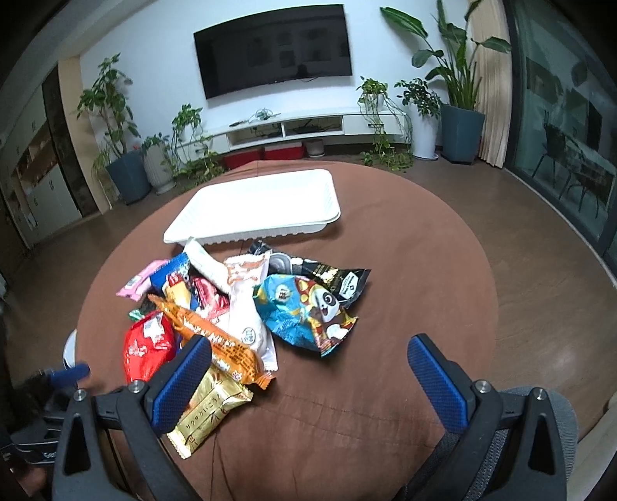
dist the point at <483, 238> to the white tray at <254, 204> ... 1.188 m
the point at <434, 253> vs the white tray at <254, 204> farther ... the white tray at <254, 204>
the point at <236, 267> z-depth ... 0.231 m
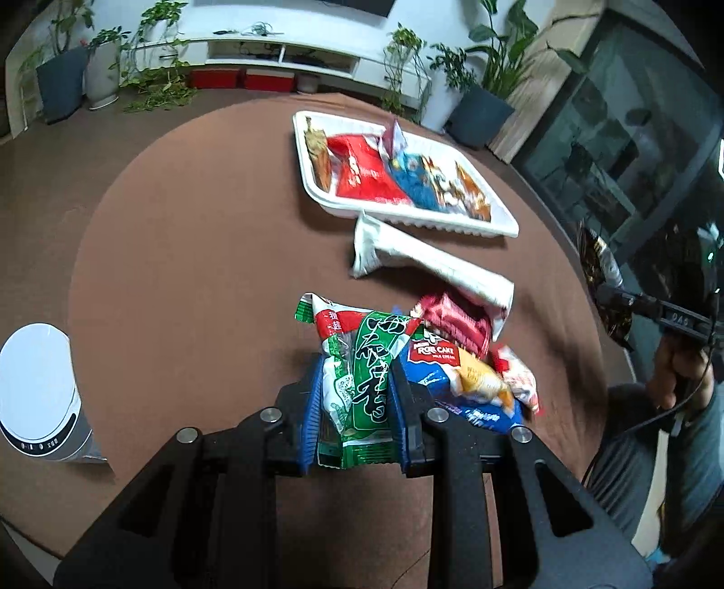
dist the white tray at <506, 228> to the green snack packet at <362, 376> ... 0.313 m
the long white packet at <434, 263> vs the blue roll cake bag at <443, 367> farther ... the long white packet
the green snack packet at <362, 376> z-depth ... 0.112 m
